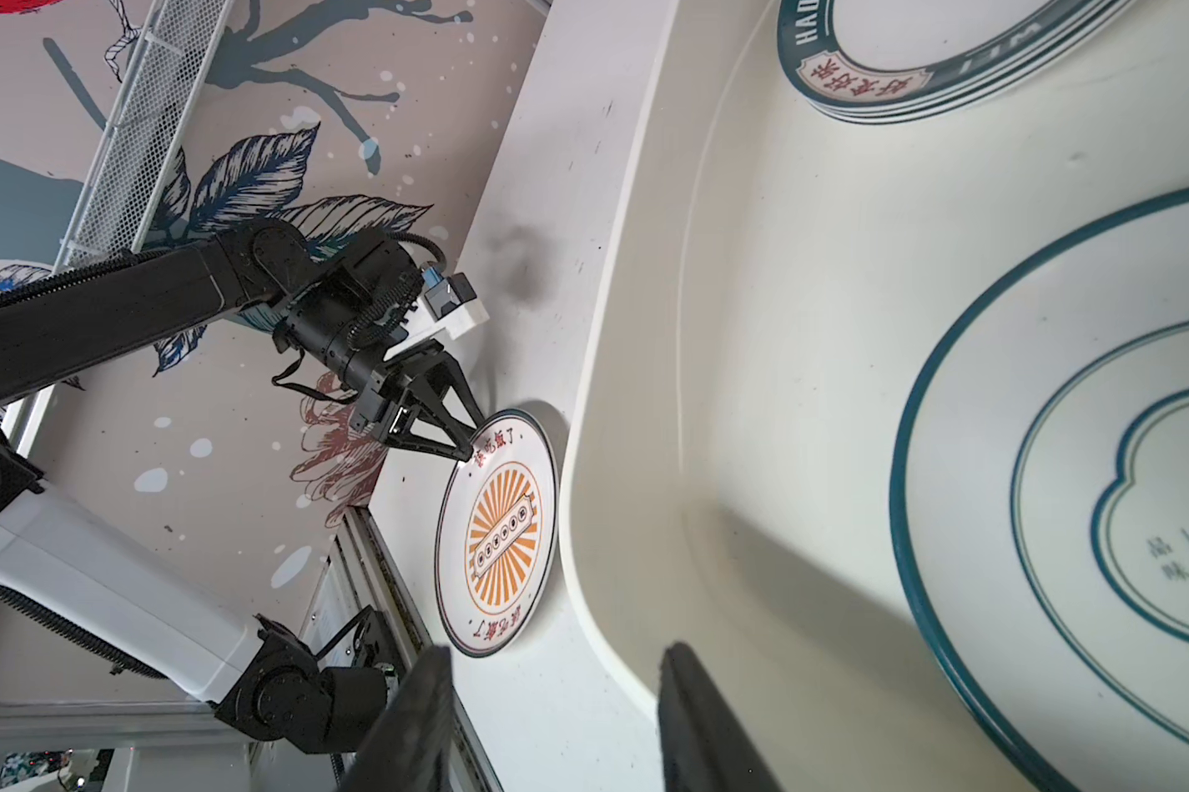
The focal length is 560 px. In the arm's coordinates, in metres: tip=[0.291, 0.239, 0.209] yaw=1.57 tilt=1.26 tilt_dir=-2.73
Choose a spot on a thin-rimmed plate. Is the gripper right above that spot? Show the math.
Thin-rimmed plate: at (1127, 456)
Where the gripper would land: (962, 705)
Gap right in the image ≈ 0.068 m
Gap up in the image ≈ 0.062 m
Image right, in the arm's axes = (cos(yaw), sin(yaw)) = (cos(1.57), sin(1.57)) = (0.001, 1.000)
Image up, in the arm's axes = (-sin(yaw), cos(yaw)) = (-1.000, 0.001)
Move = gap right × image right + gap up × image up = 0.068 × (0.001, 1.000) + 0.062 × (-1.000, 0.001) = (-0.062, 0.068) m
New position = tip + move = (0.291, 0.239) + (-0.062, 0.068) = (0.229, 0.307) m
Distance to move = √((-0.062)² + 0.068²) = 0.092 m
Lined up (within 0.02 m)? 0.092 ≥ 0.02, so no
